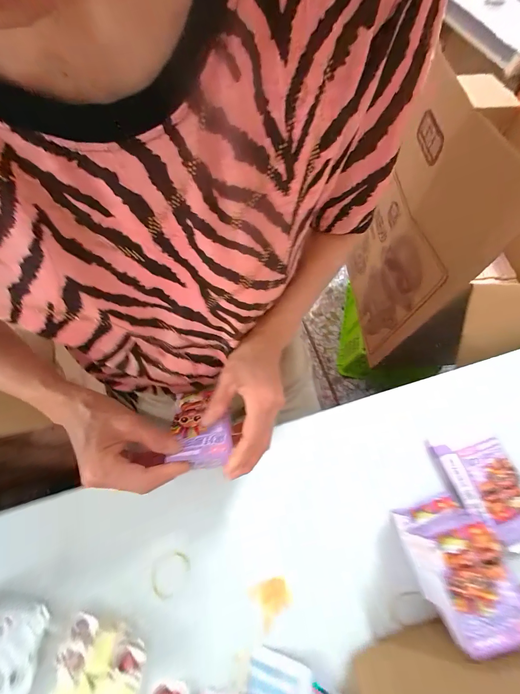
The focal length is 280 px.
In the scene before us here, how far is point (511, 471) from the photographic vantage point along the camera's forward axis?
14.01 inches

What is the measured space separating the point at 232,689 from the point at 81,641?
0.531 feet

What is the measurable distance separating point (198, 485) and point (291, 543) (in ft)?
0.50

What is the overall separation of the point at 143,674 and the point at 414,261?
0.78m

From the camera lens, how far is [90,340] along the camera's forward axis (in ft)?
0.80

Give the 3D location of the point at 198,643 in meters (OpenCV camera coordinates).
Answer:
(-0.066, 0.317, 0.297)

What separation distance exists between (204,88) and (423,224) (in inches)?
22.72

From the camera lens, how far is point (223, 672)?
286 mm

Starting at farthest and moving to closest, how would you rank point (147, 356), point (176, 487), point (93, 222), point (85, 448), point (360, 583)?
point (176, 487) → point (360, 583) → point (147, 356) → point (85, 448) → point (93, 222)

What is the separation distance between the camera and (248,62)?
0.14 metres

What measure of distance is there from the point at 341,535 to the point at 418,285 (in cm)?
52.8

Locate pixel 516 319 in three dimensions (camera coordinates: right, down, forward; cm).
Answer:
(55.2, -5.8, 59.8)

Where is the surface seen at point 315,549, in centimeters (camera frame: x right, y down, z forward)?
(7.6, 27.3, 37.6)

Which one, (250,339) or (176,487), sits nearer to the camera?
(250,339)

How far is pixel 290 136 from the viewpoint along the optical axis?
17.4 cm

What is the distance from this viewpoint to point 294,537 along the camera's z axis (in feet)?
1.27

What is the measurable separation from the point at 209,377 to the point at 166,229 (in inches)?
7.10

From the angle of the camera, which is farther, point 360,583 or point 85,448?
point 360,583

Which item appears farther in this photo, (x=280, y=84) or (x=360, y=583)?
(x=360, y=583)

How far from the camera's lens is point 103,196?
177mm

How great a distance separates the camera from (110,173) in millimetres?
167

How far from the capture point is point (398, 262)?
2.240 ft

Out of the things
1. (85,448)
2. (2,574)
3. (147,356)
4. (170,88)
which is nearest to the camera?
(170,88)
